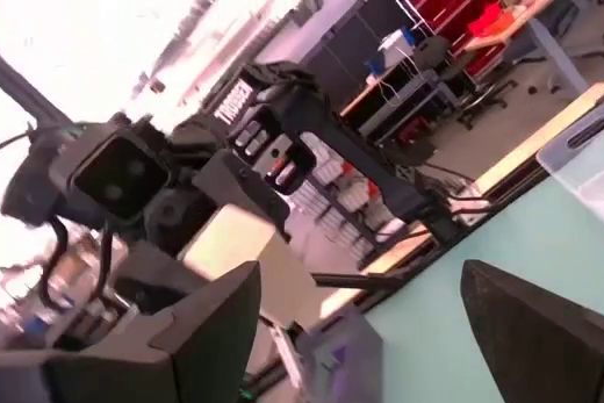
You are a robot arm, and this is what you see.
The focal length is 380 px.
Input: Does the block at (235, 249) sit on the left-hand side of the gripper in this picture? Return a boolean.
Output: true
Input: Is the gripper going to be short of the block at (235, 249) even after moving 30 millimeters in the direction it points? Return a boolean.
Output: true
